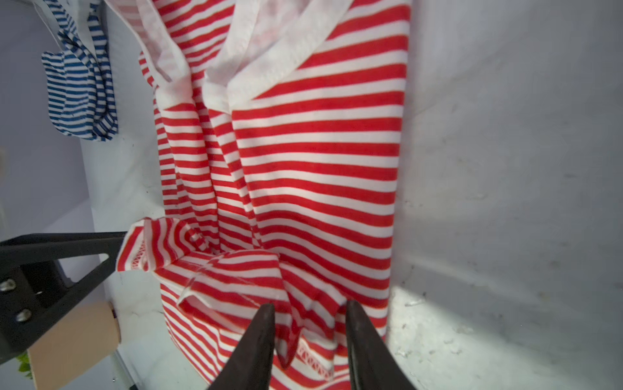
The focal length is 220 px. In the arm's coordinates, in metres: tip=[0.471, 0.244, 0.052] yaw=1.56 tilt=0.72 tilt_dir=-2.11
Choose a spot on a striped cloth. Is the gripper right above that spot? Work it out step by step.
Striped cloth: pixel (81, 95)
Going straight down, the gripper lands at: (308, 315)
Error right in the image ≈ -0.387 m
Error up in the image ≈ 0.144 m
Image right, in the arm's axes = (cos(yaw), sin(yaw)) = (cos(1.56), sin(1.56)) = (0.011, 1.000)
Image up, in the arm's axes = (-sin(yaw), cos(yaw)) = (-1.000, 0.011)
Move = error right * image right + error up * image up = -0.387 * (0.011, 1.000) + 0.144 * (-1.000, 0.011) = (-0.148, -0.385) m
Goal = tip + move = (0.471, 0.244) + (-0.148, -0.385) = (0.323, -0.141) m
Length of the move = sqrt((-0.148)^2 + (-0.385)^2) = 0.412 m
Lined up (within 0.02 m)? 0.412 >= 0.02, so no
